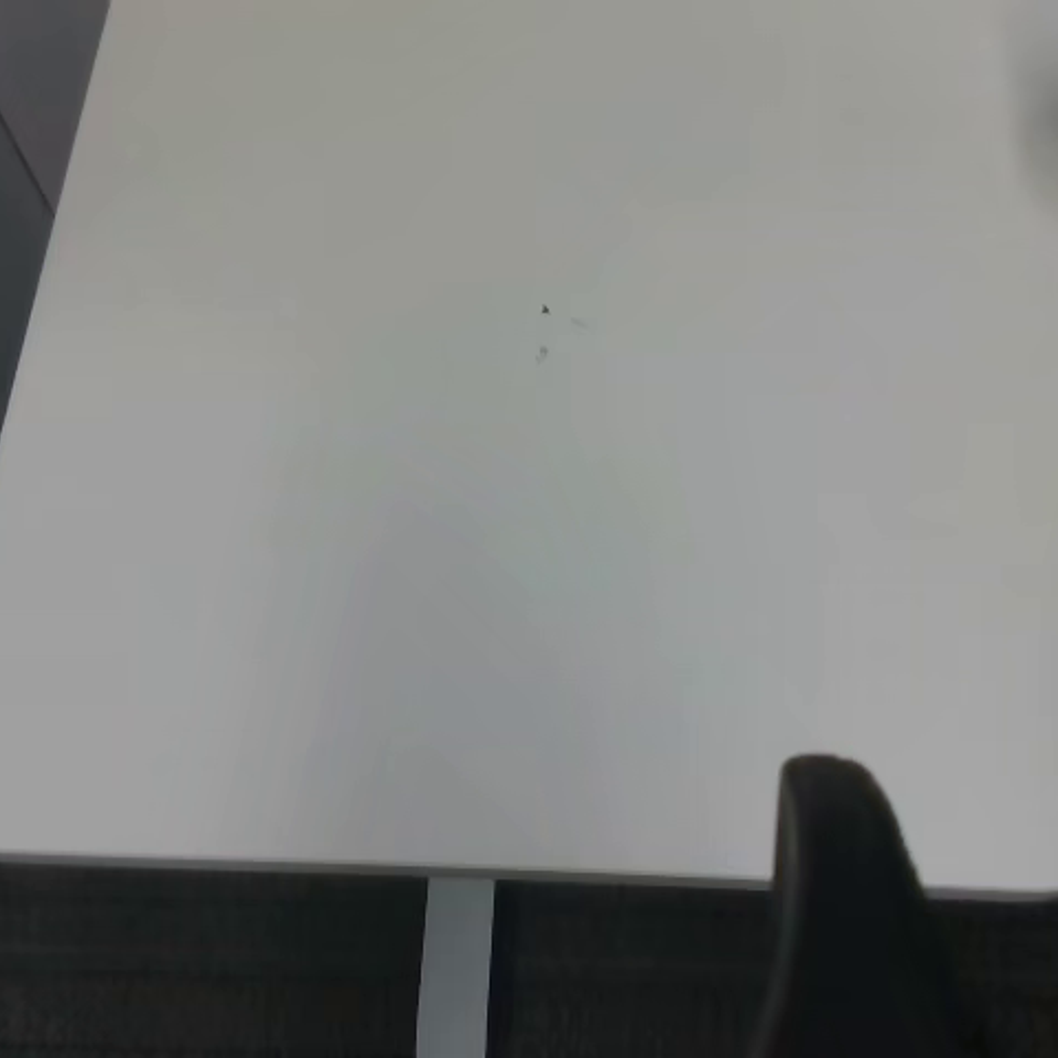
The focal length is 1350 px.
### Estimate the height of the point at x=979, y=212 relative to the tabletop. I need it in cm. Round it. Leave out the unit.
0

